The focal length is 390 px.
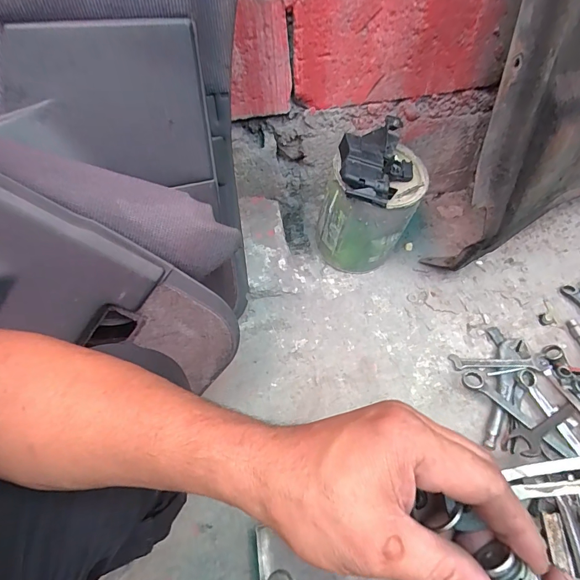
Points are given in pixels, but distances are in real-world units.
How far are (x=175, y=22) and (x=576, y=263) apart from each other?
0.896 m

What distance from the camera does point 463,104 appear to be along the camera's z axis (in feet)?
2.551

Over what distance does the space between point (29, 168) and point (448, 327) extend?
27.69 inches

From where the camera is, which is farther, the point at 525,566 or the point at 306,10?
the point at 306,10

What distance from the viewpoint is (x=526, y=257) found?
848mm

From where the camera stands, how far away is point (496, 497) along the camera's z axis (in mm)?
167

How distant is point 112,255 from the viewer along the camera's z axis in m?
0.454

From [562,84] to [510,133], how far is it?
8.6 centimetres

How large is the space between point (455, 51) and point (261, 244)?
502mm

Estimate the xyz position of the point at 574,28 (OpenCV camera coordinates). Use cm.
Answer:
(38.7, -35.6, 52.4)

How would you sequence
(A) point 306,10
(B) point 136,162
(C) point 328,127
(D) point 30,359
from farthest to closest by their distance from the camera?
(C) point 328,127
(A) point 306,10
(B) point 136,162
(D) point 30,359

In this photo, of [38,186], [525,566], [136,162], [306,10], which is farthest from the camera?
[306,10]

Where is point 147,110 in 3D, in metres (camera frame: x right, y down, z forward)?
(-0.176, -0.221, 0.474)

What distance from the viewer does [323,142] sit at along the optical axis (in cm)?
76.9

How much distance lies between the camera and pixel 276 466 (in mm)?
184

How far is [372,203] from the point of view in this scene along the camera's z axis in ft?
2.042

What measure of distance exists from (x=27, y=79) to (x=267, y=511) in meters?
0.536

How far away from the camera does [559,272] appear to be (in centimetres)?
82.6

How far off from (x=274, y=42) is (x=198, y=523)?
0.763 meters

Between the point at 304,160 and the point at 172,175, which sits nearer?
the point at 172,175

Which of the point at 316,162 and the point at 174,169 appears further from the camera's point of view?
the point at 316,162

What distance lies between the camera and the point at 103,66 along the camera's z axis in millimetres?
441

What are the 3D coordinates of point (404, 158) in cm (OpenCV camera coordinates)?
(19.6, -22.5, 66.1)
